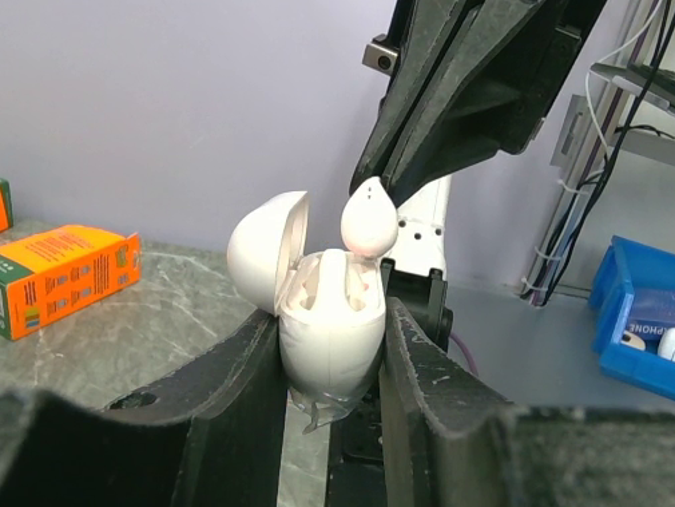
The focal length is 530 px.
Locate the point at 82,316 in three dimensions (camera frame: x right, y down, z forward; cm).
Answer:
(-28.5, 7.0, 59.6)

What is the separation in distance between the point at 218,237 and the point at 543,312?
504 mm

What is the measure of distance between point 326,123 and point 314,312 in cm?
64.4

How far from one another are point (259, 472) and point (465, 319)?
0.66m

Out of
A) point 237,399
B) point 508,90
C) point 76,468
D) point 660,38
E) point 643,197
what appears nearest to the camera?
point 76,468

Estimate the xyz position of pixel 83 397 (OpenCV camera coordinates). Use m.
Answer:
(-0.235, 0.134, 0.495)

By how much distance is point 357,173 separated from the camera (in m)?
0.15

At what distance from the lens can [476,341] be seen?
2.218ft

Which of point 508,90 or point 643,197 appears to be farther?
point 643,197

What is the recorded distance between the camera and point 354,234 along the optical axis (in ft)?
0.46

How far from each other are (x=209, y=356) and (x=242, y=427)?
2.6 cm

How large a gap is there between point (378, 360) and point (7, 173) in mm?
839

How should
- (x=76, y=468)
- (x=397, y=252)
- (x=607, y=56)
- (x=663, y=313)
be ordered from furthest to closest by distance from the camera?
(x=663, y=313) → (x=607, y=56) → (x=397, y=252) → (x=76, y=468)

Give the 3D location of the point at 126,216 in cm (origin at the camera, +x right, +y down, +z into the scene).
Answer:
(-31.9, -5.7, 80.2)

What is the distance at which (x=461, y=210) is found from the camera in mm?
780

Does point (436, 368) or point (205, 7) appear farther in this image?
point (205, 7)

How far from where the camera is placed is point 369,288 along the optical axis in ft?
0.42

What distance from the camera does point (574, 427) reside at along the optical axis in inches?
1.34

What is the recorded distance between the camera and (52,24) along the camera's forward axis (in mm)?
685

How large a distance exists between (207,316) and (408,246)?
0.28 m

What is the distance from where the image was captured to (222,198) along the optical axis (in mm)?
782

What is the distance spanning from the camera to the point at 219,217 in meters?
0.80

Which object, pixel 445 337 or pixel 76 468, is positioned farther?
pixel 445 337
